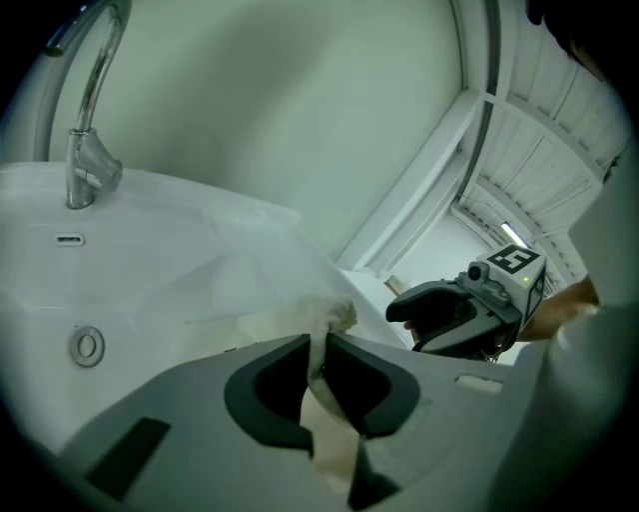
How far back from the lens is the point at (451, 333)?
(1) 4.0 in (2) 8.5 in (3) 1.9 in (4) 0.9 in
1
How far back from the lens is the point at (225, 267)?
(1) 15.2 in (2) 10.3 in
2
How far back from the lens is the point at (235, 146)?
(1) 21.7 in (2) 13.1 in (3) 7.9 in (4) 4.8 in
2
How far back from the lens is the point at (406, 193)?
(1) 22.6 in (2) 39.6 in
2
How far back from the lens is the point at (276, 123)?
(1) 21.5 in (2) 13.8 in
2
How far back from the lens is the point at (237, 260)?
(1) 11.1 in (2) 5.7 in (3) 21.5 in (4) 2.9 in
1
